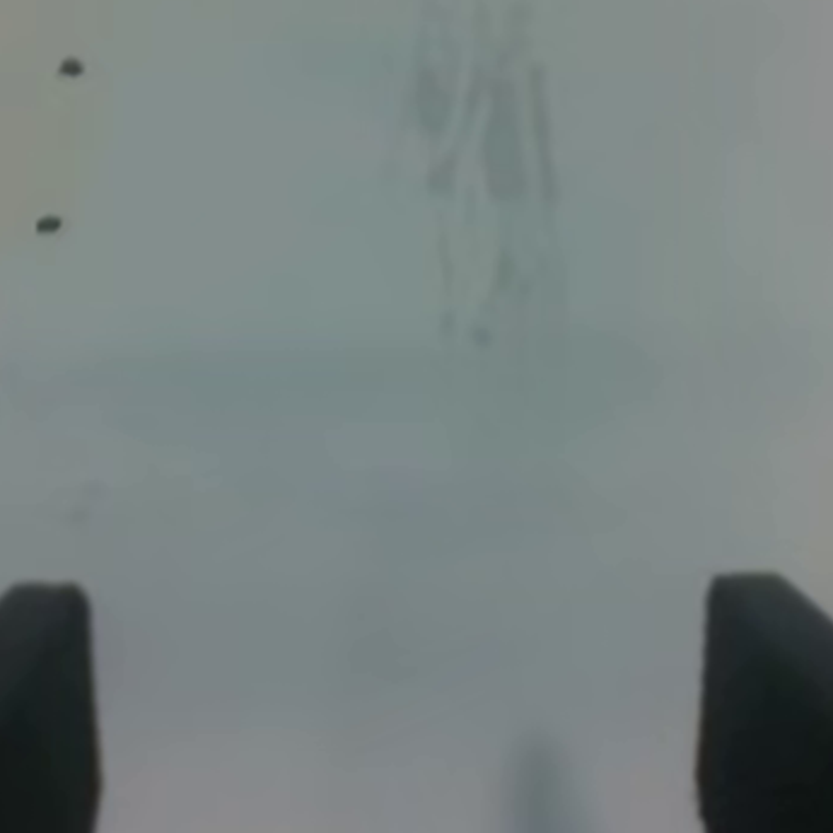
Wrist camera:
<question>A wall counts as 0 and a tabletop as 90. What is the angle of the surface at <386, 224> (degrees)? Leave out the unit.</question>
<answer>90</answer>
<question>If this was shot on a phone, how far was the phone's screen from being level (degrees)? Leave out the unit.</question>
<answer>34</answer>
